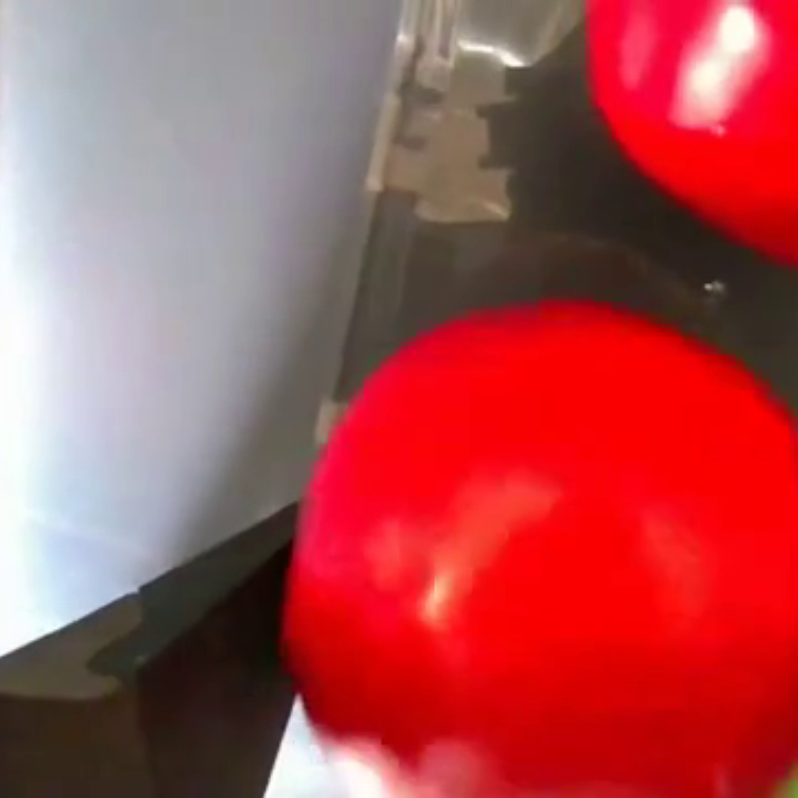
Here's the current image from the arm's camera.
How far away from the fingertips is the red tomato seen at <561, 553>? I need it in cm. 4.0
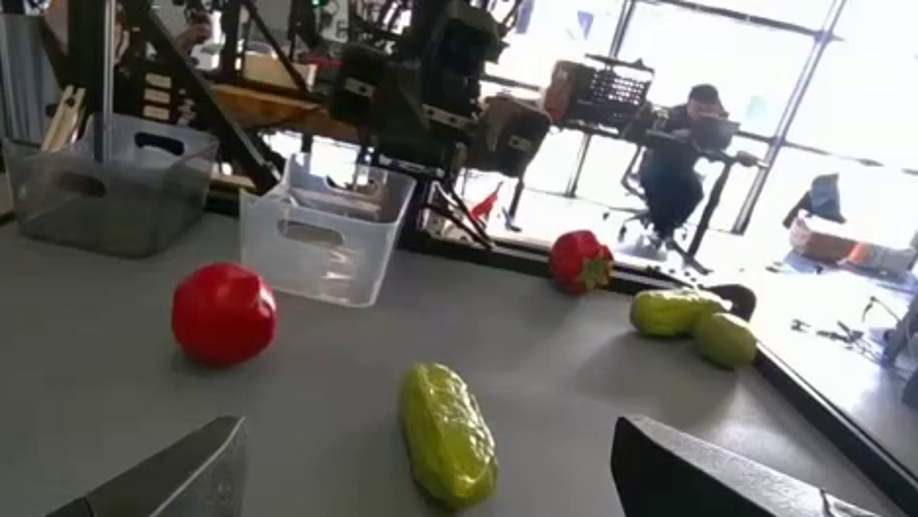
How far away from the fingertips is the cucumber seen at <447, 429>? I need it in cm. 24.4
